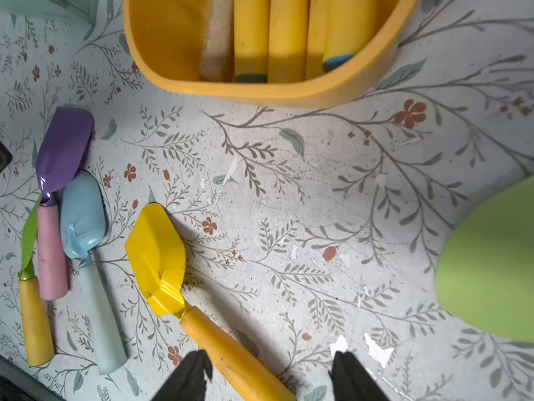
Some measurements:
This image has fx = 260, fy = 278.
Input: How far does the pink handle @ x=52, y=266 sit to either side of the jaws, in centimetres?
Output: Left 24.7 cm.
Input: Compute the distance along the gripper's forward axis from the finger tips to the pink handle @ x=52, y=266. (in centimetres)
Output: Approximately 17.5 cm.
Input: The yellow shovel @ x=154, y=245 within 11 cm of the fingers' ends?
Output: No.
